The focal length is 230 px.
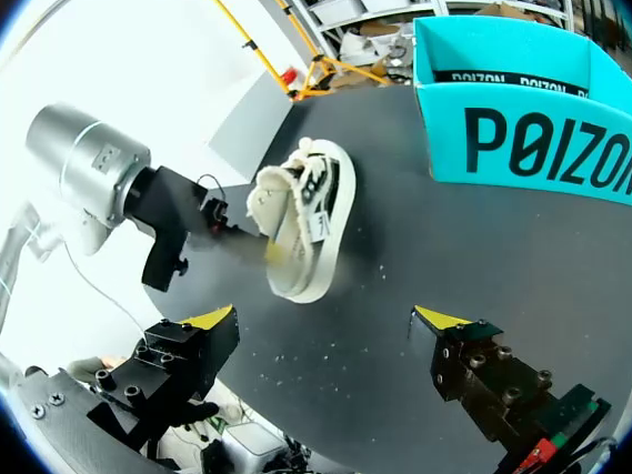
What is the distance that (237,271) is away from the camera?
406 millimetres

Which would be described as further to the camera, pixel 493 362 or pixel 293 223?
pixel 293 223

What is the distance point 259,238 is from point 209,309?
251mm

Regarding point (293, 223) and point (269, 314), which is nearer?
point (293, 223)

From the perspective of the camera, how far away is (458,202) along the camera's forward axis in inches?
10.36

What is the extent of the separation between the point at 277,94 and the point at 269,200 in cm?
40.8

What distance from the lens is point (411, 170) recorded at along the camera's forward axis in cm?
32.0

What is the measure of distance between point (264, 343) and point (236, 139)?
406 millimetres

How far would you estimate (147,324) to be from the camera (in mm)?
1295

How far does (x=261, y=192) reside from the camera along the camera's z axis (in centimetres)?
30.2

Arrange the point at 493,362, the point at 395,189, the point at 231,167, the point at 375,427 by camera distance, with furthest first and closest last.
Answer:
the point at 231,167 → the point at 395,189 → the point at 375,427 → the point at 493,362

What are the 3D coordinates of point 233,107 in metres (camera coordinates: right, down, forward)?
(-0.184, -0.283, 0.437)

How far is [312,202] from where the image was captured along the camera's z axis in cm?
29.8

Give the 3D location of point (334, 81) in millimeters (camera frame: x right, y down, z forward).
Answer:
(169, -1508, 1918)

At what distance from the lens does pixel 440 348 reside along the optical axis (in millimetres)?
74

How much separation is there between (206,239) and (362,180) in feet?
0.806

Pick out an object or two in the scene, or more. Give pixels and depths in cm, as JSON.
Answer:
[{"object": "shoe", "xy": [302, 227], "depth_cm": 28.0}]

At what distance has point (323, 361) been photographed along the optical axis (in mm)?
263
